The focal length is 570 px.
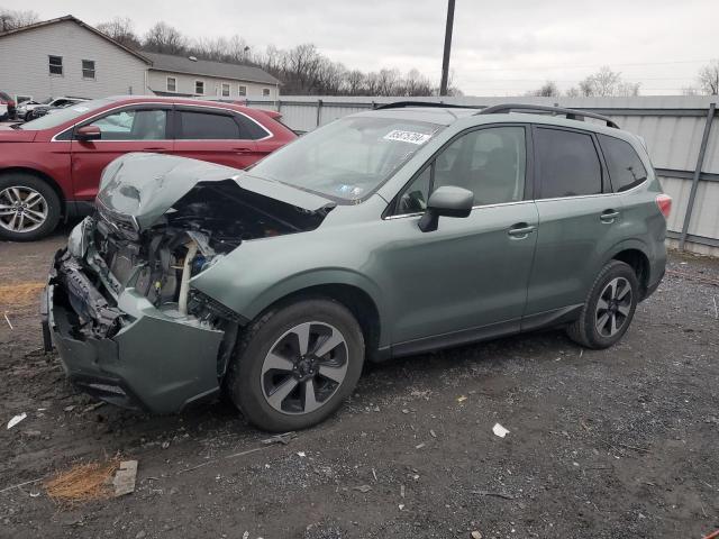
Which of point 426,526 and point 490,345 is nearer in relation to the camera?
point 426,526

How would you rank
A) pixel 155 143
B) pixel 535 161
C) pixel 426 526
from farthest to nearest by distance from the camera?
pixel 155 143
pixel 535 161
pixel 426 526

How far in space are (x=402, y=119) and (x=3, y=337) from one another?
321 cm

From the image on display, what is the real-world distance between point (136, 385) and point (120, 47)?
44268mm

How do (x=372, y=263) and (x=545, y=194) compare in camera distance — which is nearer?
(x=372, y=263)

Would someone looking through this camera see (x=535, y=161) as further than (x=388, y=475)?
Yes

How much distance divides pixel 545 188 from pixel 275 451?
2.52 meters

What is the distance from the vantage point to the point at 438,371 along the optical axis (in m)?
4.09

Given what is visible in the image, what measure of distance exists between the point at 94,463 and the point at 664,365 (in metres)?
4.15

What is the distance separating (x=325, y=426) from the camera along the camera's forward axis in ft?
10.6

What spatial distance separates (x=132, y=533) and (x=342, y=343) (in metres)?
1.33

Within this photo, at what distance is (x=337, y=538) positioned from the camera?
94.8 inches

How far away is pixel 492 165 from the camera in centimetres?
375

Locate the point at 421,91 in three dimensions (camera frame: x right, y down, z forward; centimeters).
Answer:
(659, -1882, 6025)

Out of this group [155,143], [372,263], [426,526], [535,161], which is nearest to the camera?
[426,526]

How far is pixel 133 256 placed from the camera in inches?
122

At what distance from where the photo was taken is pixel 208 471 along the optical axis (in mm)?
2777

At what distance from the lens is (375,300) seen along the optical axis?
10.5 feet

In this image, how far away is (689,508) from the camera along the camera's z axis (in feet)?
9.23

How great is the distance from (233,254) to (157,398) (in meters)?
0.76

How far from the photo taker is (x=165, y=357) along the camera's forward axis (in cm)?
262

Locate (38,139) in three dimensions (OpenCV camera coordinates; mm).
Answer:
(-3701, -1497, 6578)

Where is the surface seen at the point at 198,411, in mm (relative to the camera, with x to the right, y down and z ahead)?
(-933, 822, 3299)
